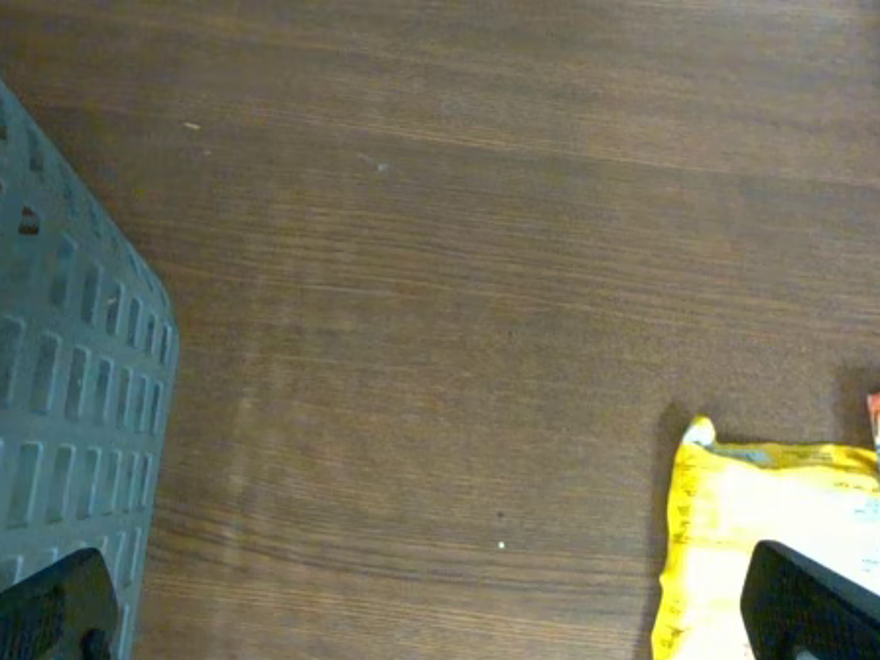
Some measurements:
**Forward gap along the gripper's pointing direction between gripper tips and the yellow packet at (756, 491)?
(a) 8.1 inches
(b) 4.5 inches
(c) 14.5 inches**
(a) 8.1 inches

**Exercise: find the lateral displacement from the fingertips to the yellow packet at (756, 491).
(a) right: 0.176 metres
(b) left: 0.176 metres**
(a) right: 0.176 metres

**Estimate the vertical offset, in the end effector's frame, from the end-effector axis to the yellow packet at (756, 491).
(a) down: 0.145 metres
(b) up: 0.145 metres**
(a) down: 0.145 metres

